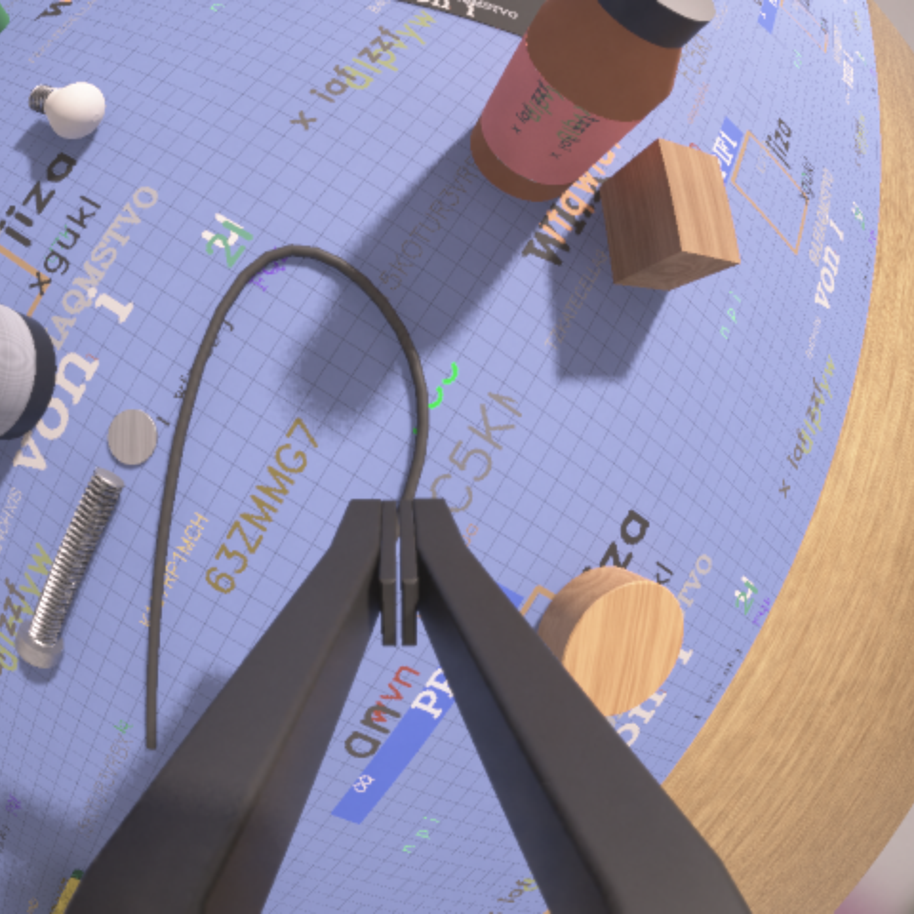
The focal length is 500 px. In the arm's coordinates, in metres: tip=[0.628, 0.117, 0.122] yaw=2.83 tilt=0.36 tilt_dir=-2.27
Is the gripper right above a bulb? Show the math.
Bulb: at (69, 107)
Spot straight below the gripper: (367, 490)
Error right in the picture ≈ -0.112 m
Error up in the picture ≈ 0.139 m
Picture right, in the arm's axes = (cos(yaw), sin(yaw)) = (cos(2.83), sin(2.83)) = (-0.952, 0.307)
Picture up, in the arm's axes = (-sin(yaw), cos(yaw)) = (-0.307, -0.952)
Move = error right · picture right + error up · picture up = -0.112 · (-0.952, 0.307) + 0.139 · (-0.307, -0.952) = (0.064, -0.167) m
New position = tip + move = (0.628, 0.117) + (0.064, -0.167) = (0.692, -0.050) m
Length of the move = √(0.064² + (-0.167)²) = 0.179 m
Lined up (within 0.02 m)? 0.179 ≥ 0.02, so no
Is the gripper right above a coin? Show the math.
Coin: at (132, 437)
Spot straight below the gripper: (367, 490)
Error right in the picture ≈ -0.080 m
Error up in the picture ≈ 0.019 m
Picture right, in the arm's axes = (cos(yaw), sin(yaw)) = (cos(2.83), sin(2.83)) = (-0.952, 0.307)
Picture up, in the arm's axes = (-sin(yaw), cos(yaw)) = (-0.307, -0.952)
Move = error right · picture right + error up · picture up = -0.080 · (-0.952, 0.307) + 0.019 · (-0.307, -0.952) = (0.070, -0.043) m
New position = tip + move = (0.628, 0.117) + (0.070, -0.043) = (0.698, 0.074) m
Length of the move = √(0.070² + (-0.043)²) = 0.082 m
Lined up (within 0.02 m)? 0.082 ≥ 0.02, so no
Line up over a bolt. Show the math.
Bolt: at (67, 572)
Spot straight below the gripper: (367, 490)
Error right in the picture ≈ -0.102 m
Error up in the picture ≈ -0.025 m
Picture right, in the arm's axes = (cos(yaw), sin(yaw)) = (cos(2.83), sin(2.83)) = (-0.952, 0.307)
Picture up, in the arm's axes = (-sin(yaw), cos(yaw)) = (-0.307, -0.952)
Move = error right · picture right + error up · picture up = -0.102 · (-0.952, 0.307) + (-0.025) · (-0.307, -0.952) = (0.105, -0.008) m
New position = tip + move = (0.628, 0.117) + (0.105, -0.008) = (0.733, 0.109) m
Length of the move = √(0.105² + (-0.008)²) = 0.105 m
Already lined up (within 0.02 m)? 0.105 ≥ 0.02, so no
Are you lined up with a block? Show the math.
Block: at (669, 218)
Spot straight below the gripper: (367, 490)
Error right in the picture ≈ 0.094 m
Error up in the picture ≈ 0.090 m
Picture right, in the arm's axes = (cos(yaw), sin(yaw)) = (cos(2.83), sin(2.83)) = (-0.952, 0.307)
Picture up, in the arm's axes = (-sin(yaw), cos(yaw)) = (-0.307, -0.952)
Move = error right · picture right + error up · picture up = 0.094 · (-0.952, 0.307) + 0.090 · (-0.307, -0.952) = (-0.117, -0.057) m
New position = tip + move = (0.628, 0.117) + (-0.117, -0.057) = (0.511, 0.060) m
Length of the move = √((-0.117)² + (-0.057)²) = 0.130 m
Lined up (within 0.02 m)? 0.130 ≥ 0.02, so no
